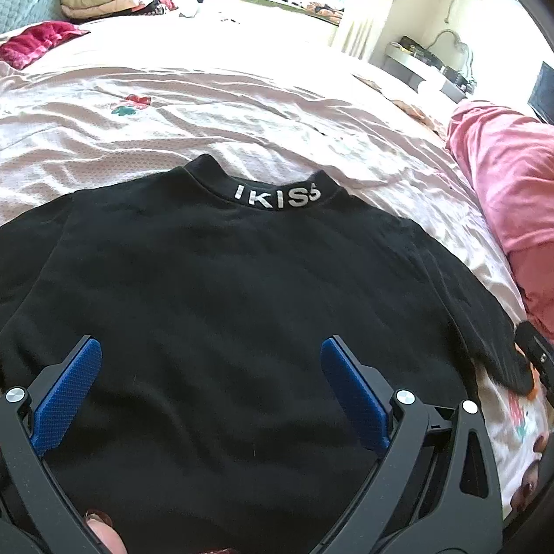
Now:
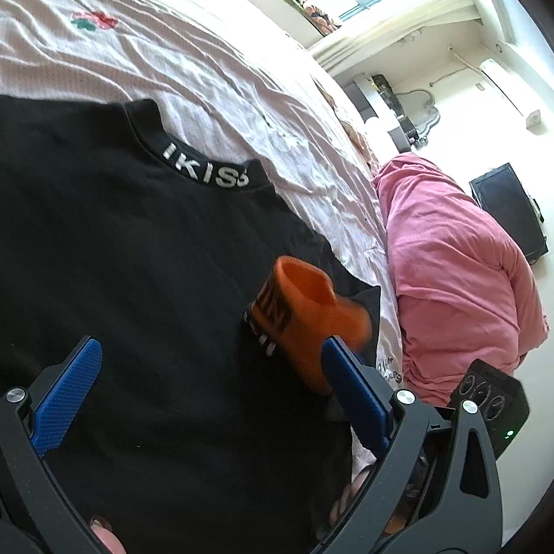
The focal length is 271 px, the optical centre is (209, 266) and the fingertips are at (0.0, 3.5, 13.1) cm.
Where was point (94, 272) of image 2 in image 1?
[196, 307]
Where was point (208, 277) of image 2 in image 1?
[303, 288]
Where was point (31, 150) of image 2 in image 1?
[119, 225]
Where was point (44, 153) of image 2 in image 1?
[131, 224]
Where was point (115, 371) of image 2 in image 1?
[224, 386]
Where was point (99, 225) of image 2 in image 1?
[194, 269]
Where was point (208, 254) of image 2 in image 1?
[300, 268]
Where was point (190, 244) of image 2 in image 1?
[280, 265]
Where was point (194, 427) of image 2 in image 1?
[307, 428]
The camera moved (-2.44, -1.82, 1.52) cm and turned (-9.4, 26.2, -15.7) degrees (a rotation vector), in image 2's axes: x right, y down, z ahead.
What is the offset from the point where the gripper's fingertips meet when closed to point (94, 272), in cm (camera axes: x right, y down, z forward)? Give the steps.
In image 1: (196, 307)
Lens distortion: too large to triangulate
Depth by eye: about 14.8 cm
Right of the camera: about -6.7 cm
Down from the camera: about 0.4 cm
From the fingertips = (right, down, depth) - fingertips = (-6.7, 0.4, 14.8) - (0.0, 3.5, 13.1) = (-6.7, -3.1, 1.7) cm
Would the fingertips close on that exact spot? no
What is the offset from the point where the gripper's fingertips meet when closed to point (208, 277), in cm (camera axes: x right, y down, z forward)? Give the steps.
In image 1: (303, 288)
Lens distortion: too large to triangulate
Depth by eye: about 20.1 cm
Right of the camera = (x - centre x) * depth / focal length = (208 - 209) * 20.1 / 271 = -0.1 cm
Down from the camera = (y - centre y) * depth / focal length = (277 - 266) * 20.1 / 271 = 0.8 cm
From the fingertips = (right, down, depth) - fingertips = (-0.1, 0.8, 20.1) - (0.0, 3.5, 13.1) = (-0.1, -2.7, 7.0) cm
Would the fingertips close on that exact spot? no
